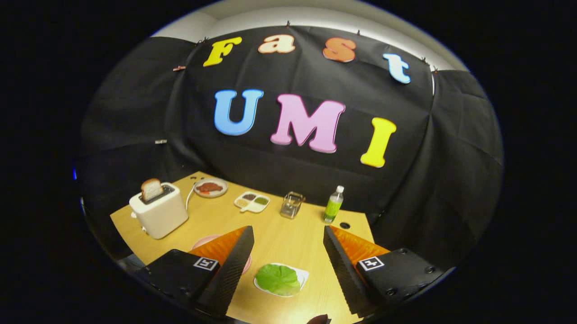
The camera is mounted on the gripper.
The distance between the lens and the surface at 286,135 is 77.4 cm.
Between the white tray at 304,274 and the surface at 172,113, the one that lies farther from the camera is the surface at 172,113.
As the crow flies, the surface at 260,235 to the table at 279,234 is 7.7 cm.
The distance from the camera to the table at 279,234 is 52.6 cm.
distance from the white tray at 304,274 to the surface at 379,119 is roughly 85.4 cm
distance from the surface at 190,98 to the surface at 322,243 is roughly 131.7 cm
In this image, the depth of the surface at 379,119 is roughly 65.4 cm.
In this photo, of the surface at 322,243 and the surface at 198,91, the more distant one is the surface at 198,91.
